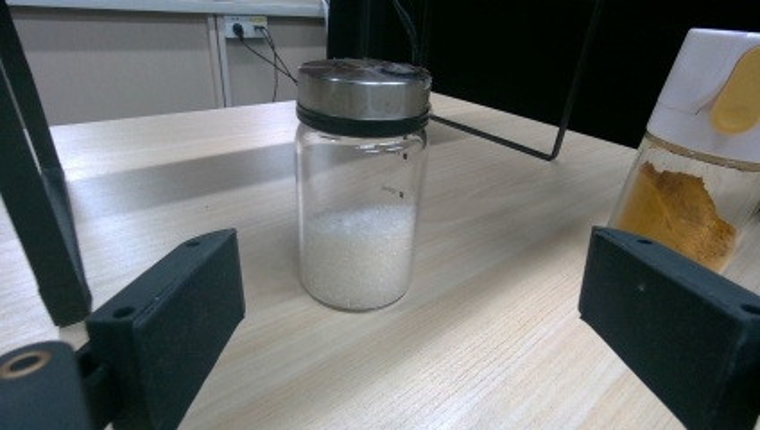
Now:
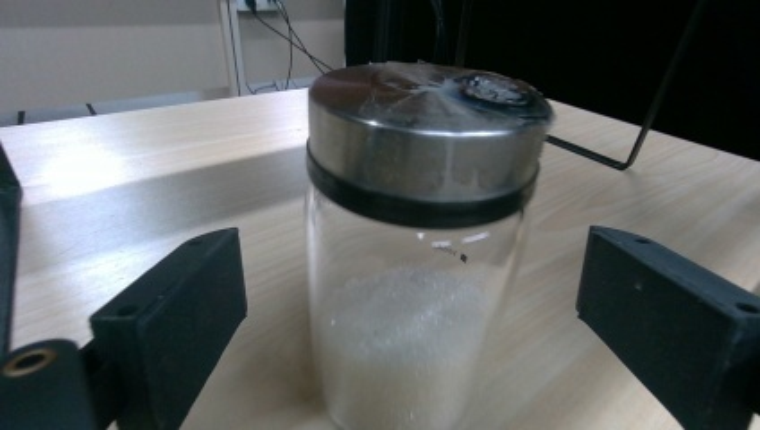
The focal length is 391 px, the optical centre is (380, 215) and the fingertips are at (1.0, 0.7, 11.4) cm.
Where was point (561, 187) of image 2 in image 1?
[497, 171]
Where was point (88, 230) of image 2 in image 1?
[120, 196]
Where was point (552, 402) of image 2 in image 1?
[465, 290]
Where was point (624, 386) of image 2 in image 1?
[516, 282]
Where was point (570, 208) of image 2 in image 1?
[501, 185]
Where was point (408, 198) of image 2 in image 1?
[351, 119]
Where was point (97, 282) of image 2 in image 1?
[127, 229]
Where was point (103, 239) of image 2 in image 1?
[131, 202]
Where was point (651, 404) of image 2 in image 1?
[533, 291]
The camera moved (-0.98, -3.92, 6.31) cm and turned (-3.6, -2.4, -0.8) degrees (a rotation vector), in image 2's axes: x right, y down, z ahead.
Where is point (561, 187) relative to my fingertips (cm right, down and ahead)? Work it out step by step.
In image 1: (497, 171)
Lens distortion: small
Corrected for the turn = (497, 171) rotated by (3.6, 2.4, 0.8) degrees = (517, 147)
Shift in x = 517 - 561 = -44 px
Pixels from centre = 517 - 380 = 137 px
Depth = (focal length * move right - pixels from centre * move ahead) / shift = (391 * (-0.98) - 137 * 6.31) / (-44) = (-383.18 - 864.47) / (-44) = -1247.65 / (-44) = 28.4 cm
Right of the camera ≈ 13.3 cm
Down from the camera ≈ -2.1 cm
Offset = (right, down, depth) - fingertips = (13.3, -2.1, 28.4) - (1.0, 0.7, 11.4) = (12.3, -2.8, 17.0) cm
Is that point where the fingertips would close? no
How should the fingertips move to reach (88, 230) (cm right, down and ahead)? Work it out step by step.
In image 1: (120, 196)
Lens distortion: small
Corrected for the turn = (120, 196) rotated by (3.6, 2.4, 0.8) degrees = (142, 169)
Shift in y = 169 - 230 = -61 px
Pixels from centre = 169 - 215 = -46 px
Depth = (focal length * move down - pixels from centre * move ahead) / shift = (391 * (-3.92) - (-46) * 6.31) / (-61) = (-1532.72 - (-290.26)) / (-61) = -1242.46 / (-61) = 20.4 cm
Right of the camera = (x - centre x) * depth / focal length = (88 - 380) * 20.4 / 391 = -15.2 cm
Down from the camera = (y - centre y) * depth / focal length = (230 - 215) * 20.4 / 391 = 0.8 cm
Offset = (right, down, depth) - fingertips = (-15.2, 0.8, 20.4) - (1.0, 0.7, 11.4) = (-16.2, 0.1, 9.0) cm
Is that point where the fingertips would close? no
